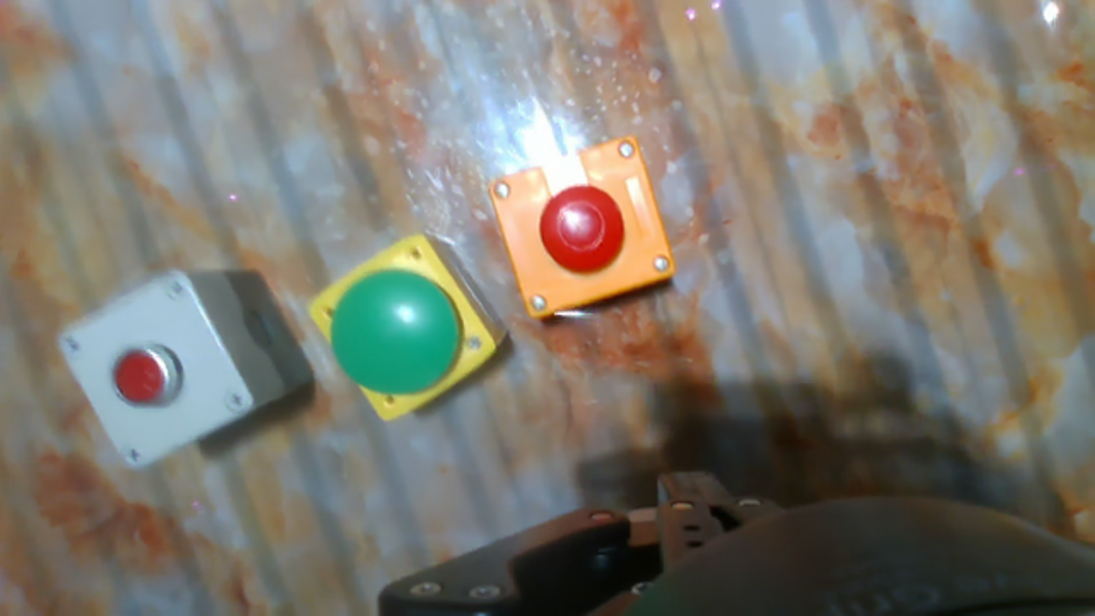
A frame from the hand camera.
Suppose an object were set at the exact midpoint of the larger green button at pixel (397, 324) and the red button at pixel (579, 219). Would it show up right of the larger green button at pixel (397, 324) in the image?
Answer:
yes
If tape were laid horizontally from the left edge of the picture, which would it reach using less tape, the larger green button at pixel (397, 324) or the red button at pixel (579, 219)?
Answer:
the larger green button
